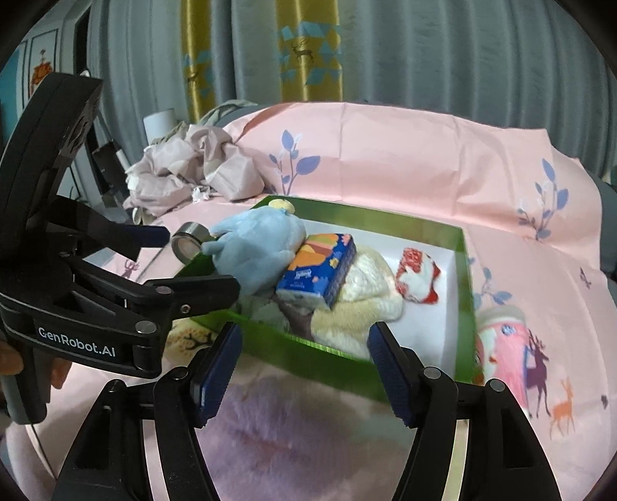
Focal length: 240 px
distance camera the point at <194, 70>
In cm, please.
77.4 centimetres
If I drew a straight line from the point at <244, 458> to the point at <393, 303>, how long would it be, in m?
0.199 metres
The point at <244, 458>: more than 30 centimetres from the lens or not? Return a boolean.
False
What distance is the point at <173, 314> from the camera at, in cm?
8.4 centimetres
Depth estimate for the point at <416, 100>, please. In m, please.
0.696 metres
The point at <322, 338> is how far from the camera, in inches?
7.5 inches
